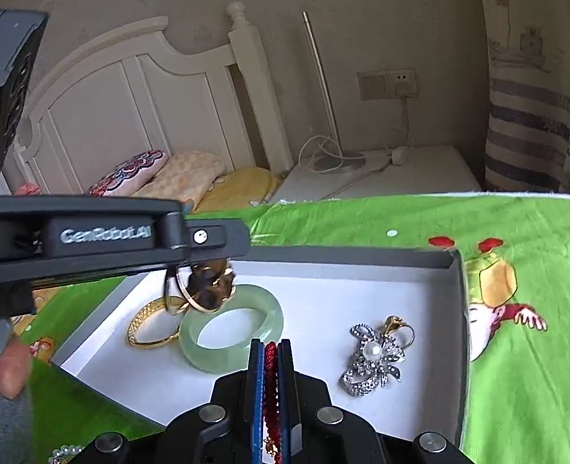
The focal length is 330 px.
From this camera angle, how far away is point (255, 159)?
1101 millimetres

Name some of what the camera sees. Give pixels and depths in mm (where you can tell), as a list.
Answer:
- red beaded cord bracelet (270,387)
- tray (459,345): 160 mm
- bright green cartoon-print cloth (560,345)

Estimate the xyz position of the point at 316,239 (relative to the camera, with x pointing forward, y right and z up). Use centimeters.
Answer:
(32.9, 3.2, -0.7)

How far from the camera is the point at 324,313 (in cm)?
23.4

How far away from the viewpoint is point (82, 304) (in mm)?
331

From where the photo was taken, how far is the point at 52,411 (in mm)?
193

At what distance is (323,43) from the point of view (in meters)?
0.868

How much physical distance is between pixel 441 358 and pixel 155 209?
177 mm

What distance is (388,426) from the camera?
145 millimetres

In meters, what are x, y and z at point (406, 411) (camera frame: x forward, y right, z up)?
(0.150, 0.068, -0.095)

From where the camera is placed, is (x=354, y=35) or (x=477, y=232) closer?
(x=477, y=232)

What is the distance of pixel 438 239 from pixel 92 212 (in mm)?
284

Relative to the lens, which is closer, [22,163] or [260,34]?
[260,34]

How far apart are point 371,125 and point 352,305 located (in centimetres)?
85.4

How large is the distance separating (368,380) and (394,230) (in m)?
0.177

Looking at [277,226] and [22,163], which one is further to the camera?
[22,163]

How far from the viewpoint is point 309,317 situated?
23.3cm

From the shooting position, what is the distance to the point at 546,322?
0.552 feet
